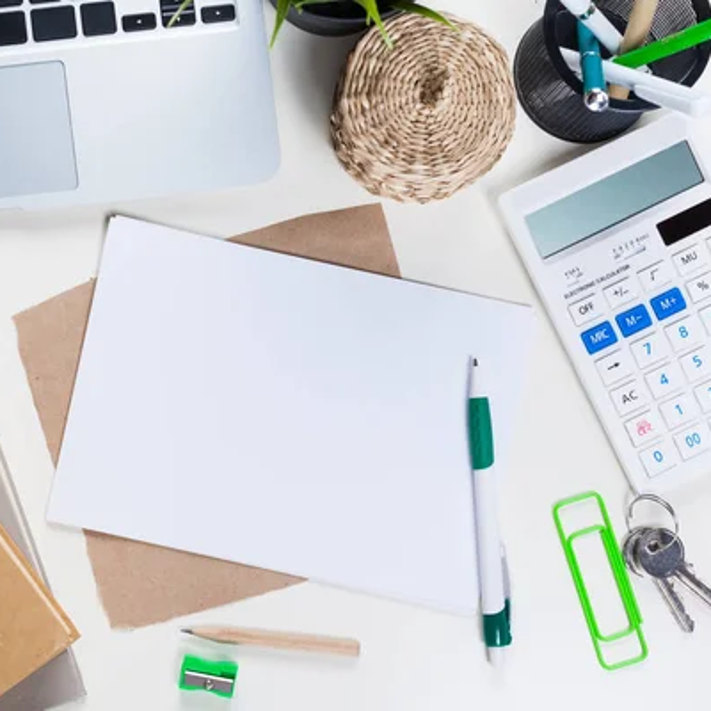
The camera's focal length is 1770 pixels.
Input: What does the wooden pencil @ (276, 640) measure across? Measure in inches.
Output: 0.3
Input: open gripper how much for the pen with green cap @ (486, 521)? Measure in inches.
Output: 0.4
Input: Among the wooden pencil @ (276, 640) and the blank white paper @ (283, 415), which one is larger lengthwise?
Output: blank white paper
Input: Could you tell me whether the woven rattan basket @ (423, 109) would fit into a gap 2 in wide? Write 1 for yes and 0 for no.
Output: 0
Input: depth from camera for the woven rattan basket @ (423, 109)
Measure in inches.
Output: 30.5
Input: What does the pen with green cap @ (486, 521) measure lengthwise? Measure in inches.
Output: 5.8
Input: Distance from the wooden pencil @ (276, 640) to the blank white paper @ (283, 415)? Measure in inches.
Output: 4.3
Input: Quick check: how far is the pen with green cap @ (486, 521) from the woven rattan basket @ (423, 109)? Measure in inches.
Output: 8.2
